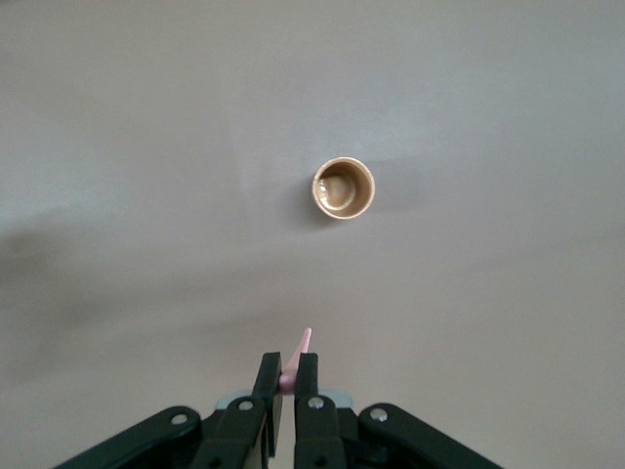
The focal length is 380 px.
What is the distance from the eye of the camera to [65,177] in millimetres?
607

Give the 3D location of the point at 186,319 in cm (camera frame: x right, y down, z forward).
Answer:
(-21.9, 14.2, 64.0)

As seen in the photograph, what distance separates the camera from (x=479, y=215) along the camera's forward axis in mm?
630

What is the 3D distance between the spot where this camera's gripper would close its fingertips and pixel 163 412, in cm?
6.4

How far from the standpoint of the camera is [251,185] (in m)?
0.62

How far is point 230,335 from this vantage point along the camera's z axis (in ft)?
2.11

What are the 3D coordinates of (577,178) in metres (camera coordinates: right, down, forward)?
(0.439, -0.096, 0.625)

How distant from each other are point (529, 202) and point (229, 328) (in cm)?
55.0

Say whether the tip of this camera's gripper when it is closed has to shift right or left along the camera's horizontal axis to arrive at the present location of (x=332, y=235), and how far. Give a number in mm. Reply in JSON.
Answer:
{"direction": "right", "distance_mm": 40}

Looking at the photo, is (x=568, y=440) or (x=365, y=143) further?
(x=568, y=440)

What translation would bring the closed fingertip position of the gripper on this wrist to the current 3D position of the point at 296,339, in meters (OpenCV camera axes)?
(-0.021, 0.118, 0.484)

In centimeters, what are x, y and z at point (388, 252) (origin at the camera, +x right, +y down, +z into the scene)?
(12.3, 2.8, 63.4)

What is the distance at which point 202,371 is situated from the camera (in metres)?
0.65

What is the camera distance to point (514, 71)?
1.980 feet

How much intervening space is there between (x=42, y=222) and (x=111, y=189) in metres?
0.13

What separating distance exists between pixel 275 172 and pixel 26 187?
405 millimetres

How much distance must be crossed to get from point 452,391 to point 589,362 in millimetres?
248

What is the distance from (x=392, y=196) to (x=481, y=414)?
0.42 m

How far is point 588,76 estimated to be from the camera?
0.61 m

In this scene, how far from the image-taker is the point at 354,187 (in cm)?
59.3

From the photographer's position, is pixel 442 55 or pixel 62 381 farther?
pixel 62 381

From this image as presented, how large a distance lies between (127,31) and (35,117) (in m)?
0.20

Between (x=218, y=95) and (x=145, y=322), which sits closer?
(x=218, y=95)

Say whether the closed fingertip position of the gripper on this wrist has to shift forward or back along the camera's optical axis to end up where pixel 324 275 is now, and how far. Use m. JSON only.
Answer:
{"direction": "forward", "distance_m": 0.472}

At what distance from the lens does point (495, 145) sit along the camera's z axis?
0.62 metres
